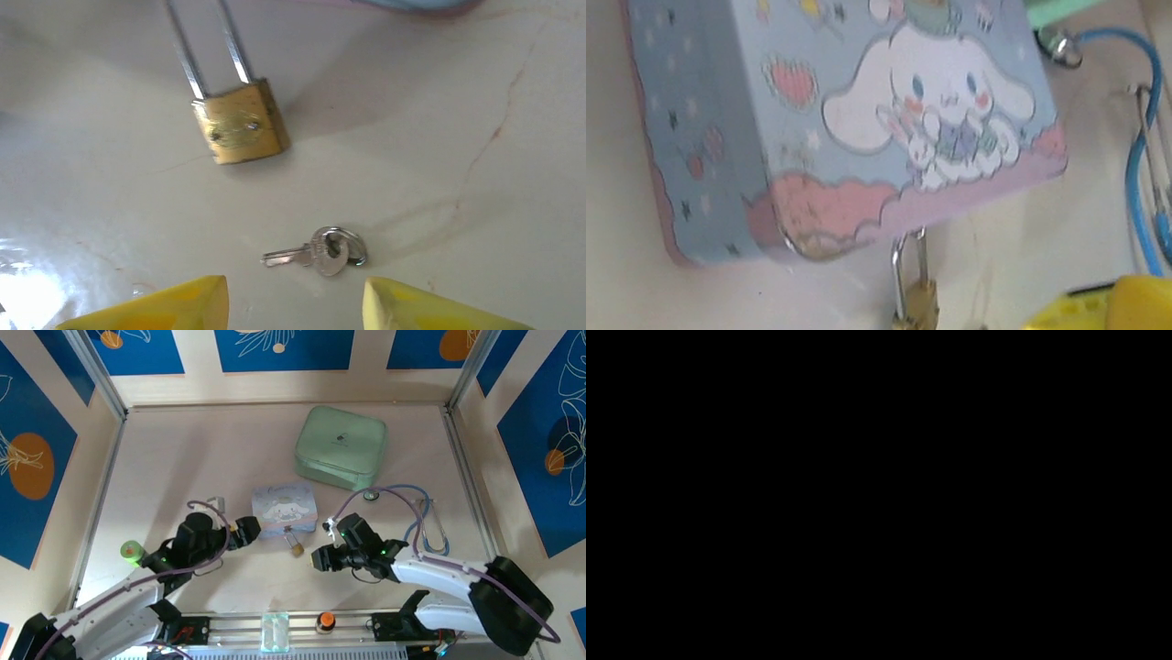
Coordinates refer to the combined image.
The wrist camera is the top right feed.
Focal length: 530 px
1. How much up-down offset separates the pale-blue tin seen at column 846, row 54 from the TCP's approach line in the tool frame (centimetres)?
1.4 centimetres up
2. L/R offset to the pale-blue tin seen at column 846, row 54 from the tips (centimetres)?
0.2 centimetres right
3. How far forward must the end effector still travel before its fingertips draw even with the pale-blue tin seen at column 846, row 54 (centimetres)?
9.1 centimetres
